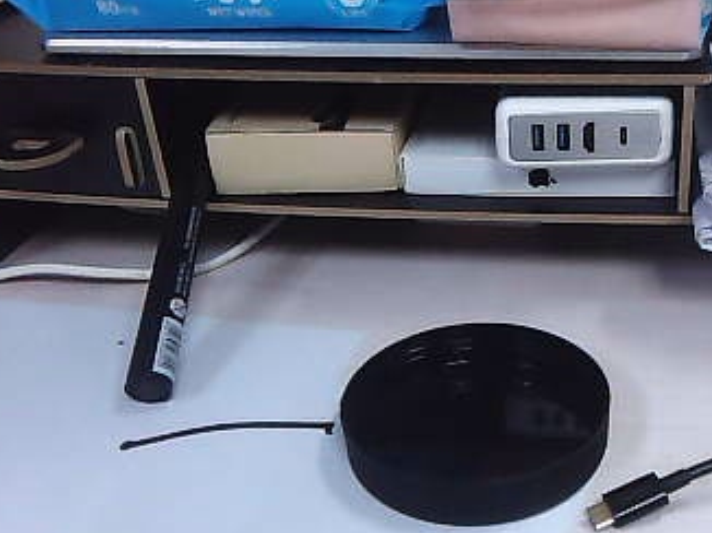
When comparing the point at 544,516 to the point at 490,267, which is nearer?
the point at 544,516

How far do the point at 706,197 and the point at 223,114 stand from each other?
0.232 m

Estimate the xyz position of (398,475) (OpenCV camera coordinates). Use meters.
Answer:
(0.014, 0.070, 0.335)

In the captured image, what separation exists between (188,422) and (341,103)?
0.171 meters

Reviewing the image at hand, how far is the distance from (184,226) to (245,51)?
8.3cm

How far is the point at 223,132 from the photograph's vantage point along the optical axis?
1.559 ft

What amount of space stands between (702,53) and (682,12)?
0.117ft

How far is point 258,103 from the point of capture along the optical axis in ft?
1.617

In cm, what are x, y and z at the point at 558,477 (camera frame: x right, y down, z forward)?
(6.7, 7.1, 32.9)

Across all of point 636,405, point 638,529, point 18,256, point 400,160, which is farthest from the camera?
point 18,256

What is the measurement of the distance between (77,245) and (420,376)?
24.0 cm

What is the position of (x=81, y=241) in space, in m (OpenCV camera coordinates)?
(-0.144, -0.014, 0.558)

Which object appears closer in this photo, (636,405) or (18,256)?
(636,405)

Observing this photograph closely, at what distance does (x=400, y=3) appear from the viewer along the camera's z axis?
0.431 meters

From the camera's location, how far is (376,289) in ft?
1.581

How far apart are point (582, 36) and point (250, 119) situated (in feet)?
0.551

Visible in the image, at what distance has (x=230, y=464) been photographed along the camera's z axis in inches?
14.95

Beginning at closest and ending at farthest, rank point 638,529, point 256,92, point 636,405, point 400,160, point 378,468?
1. point 638,529
2. point 378,468
3. point 636,405
4. point 400,160
5. point 256,92

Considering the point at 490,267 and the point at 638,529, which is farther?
the point at 490,267

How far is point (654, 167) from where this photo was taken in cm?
43.1

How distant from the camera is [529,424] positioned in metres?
0.365

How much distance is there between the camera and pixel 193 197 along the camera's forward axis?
18.73 inches

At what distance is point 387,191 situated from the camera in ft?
1.556
